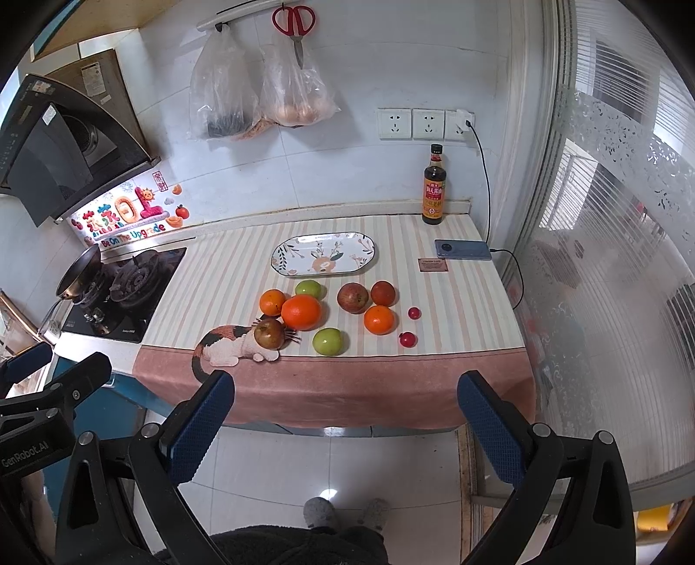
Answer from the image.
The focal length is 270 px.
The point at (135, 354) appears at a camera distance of 58 centimeters.
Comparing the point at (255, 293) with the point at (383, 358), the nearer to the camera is the point at (383, 358).
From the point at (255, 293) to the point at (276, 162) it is 38 centimeters.
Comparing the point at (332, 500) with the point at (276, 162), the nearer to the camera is the point at (276, 162).
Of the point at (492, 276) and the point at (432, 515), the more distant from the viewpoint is the point at (432, 515).
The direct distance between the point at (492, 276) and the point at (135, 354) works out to 100 centimeters.
